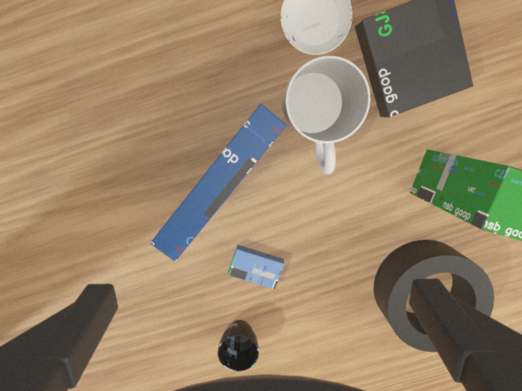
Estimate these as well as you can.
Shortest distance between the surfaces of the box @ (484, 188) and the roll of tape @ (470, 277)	0.04 m
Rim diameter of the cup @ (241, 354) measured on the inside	0.04 m
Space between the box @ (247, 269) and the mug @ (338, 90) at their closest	0.12 m
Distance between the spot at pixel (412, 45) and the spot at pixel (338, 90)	0.08 m
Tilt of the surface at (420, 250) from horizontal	90 degrees
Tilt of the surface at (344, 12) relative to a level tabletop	48 degrees
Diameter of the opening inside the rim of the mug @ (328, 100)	0.07 m
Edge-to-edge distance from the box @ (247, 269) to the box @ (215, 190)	0.05 m
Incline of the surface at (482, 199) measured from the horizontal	90 degrees
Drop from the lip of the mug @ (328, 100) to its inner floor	0.08 m
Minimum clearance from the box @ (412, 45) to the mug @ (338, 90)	0.03 m
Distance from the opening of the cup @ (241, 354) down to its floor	0.04 m
